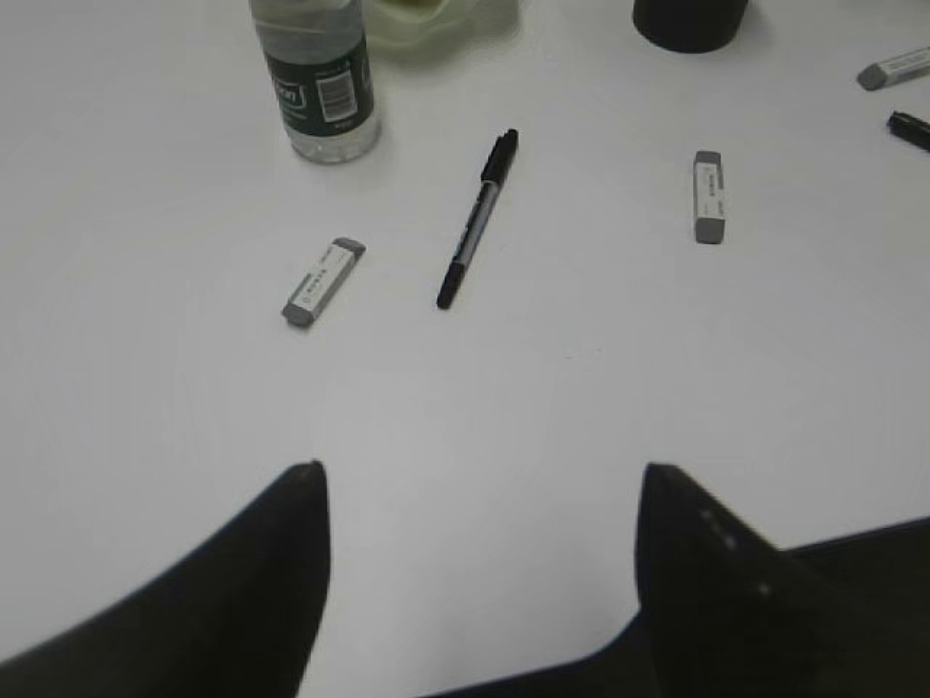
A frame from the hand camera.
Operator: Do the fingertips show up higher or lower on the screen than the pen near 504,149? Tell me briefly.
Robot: The fingertips are lower in the image.
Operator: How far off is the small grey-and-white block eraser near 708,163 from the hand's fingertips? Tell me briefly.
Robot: Estimated at 37.5 cm.
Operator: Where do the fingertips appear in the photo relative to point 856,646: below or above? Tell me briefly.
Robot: In the photo, the fingertips are above point 856,646.
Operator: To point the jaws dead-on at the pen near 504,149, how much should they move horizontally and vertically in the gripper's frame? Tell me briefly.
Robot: 2.0 cm to the right and 1.3 cm up.
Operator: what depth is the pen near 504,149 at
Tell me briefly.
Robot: The pen near 504,149 sits about 44.9 cm away.
